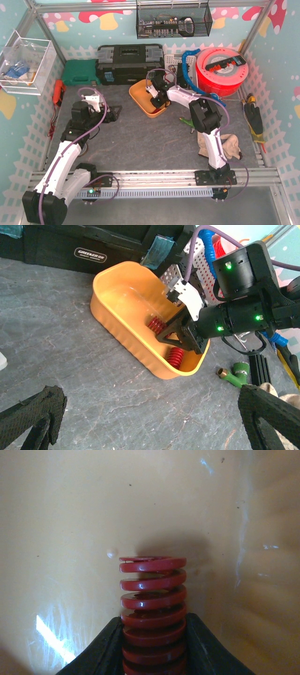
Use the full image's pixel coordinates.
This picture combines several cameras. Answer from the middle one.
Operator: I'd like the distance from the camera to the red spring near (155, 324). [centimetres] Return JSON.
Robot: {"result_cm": 40.2}
